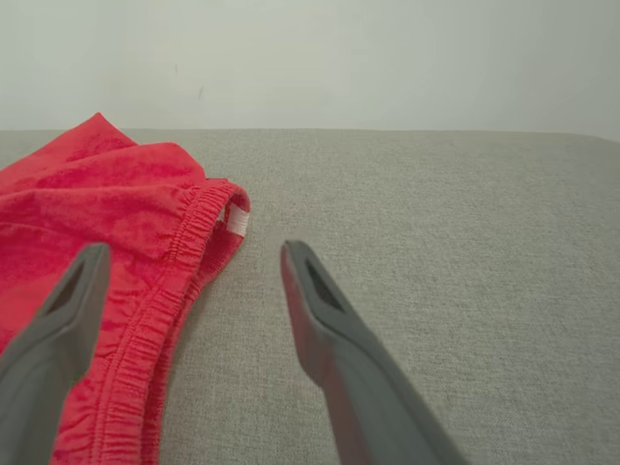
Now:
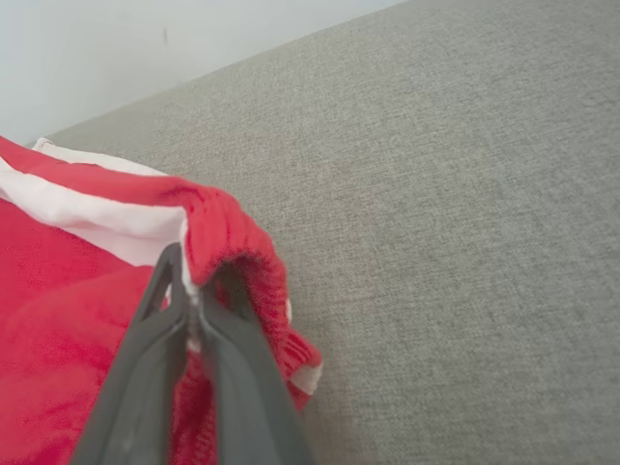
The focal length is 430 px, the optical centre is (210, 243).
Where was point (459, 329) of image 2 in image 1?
[375, 276]
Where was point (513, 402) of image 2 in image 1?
[393, 305]
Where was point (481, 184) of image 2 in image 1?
[399, 224]
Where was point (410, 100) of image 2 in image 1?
[372, 179]
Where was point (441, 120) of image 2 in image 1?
[386, 192]
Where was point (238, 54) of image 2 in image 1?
[251, 125]
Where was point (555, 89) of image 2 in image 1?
[447, 194]
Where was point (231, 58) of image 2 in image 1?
[245, 126]
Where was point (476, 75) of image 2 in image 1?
[410, 178]
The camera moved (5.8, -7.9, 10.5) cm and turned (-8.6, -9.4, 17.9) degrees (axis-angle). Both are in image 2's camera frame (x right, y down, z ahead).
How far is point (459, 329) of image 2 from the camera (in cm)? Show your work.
In image 1: (375, 276)
Lens distortion: small
Corrected for the turn = (375, 276) rotated by (8.6, 9.4, -17.9) degrees = (455, 143)
Shift in y = 143 - 329 = -186 px
Pixels from centre = 143 - 243 = -100 px
Depth = (focal length * move down - pixels from centre * move ahead) / shift = (430 * (-7.9) - (-100) * 10.5) / (-186) = (-3397 - (-1050)) / (-186) = -2347 / (-186) = 12.6 cm
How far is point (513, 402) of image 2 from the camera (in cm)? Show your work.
In image 1: (393, 305)
Lens distortion: small
Corrected for the turn = (393, 305) rotated by (8.6, 9.4, -17.9) degrees = (483, 167)
Shift in y = 167 - 402 = -235 px
Pixels from centre = 167 - 243 = -76 px
Depth = (focal length * move down - pixels from centre * move ahead) / shift = (430 * (-7.9) - (-76) * 10.5) / (-235) = (-3397 - (-798)) / (-235) = -2599 / (-235) = 11.1 cm
